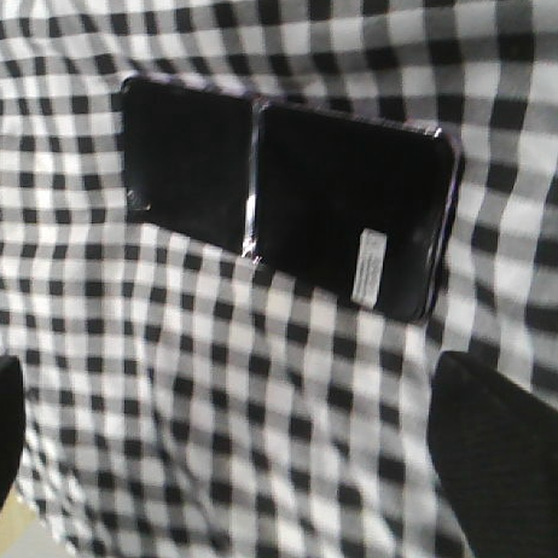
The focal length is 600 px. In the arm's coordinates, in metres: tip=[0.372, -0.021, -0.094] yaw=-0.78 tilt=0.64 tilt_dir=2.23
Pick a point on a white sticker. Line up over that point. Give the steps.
White sticker: pixel (368, 267)
Spot straight below the gripper: (427, 259)
Offset right in the picture ≈ -0.022 m
Offset up in the picture ≈ -0.008 m
Picture right, in the arm's axes = (cos(yaw), sin(yaw)) = (cos(-0.78), sin(-0.78)) = (0.711, -0.703)
Picture up, in the arm's axes = (-sin(yaw), cos(yaw)) = (0.703, 0.711)
Move = offset right · picture right + offset up · picture up = -0.022 · (0.711, -0.703) + (-0.008) · (0.703, 0.711) = (-0.021, 0.010) m
Goal = tip + move = (0.372, -0.021) + (-0.021, 0.010) = (0.351, -0.011) m
Length of the move = √((-0.021)² + 0.010²) = 0.023 m
Already lined up (within 0.02 m)? 0.023 ≥ 0.02, so no
